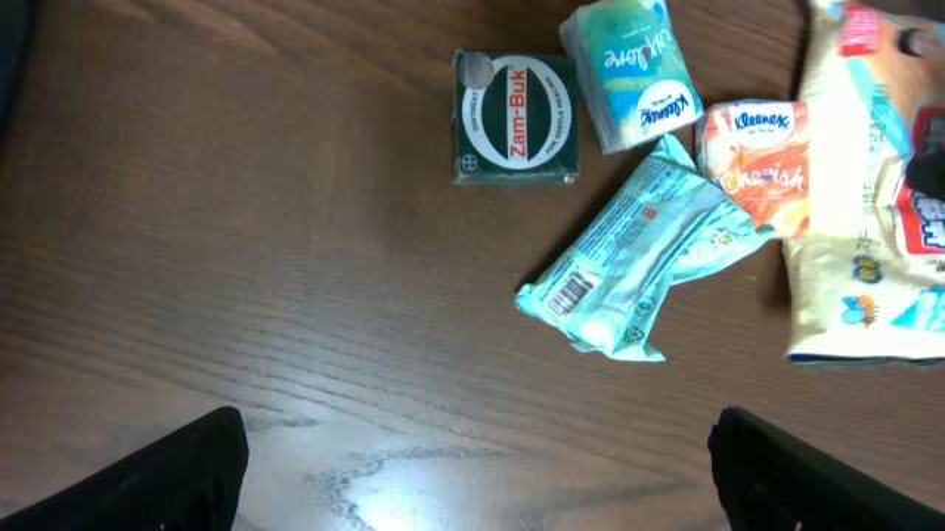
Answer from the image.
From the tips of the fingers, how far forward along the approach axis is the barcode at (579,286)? 5.7 inches
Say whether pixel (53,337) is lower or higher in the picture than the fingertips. Higher
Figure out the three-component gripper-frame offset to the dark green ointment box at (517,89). Right 0.8 inches, up 1.8 inches and forward 7.1 inches
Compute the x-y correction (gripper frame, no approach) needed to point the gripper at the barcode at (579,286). Right 2.1 inches and down 1.8 inches
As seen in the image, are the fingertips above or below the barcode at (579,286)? Below
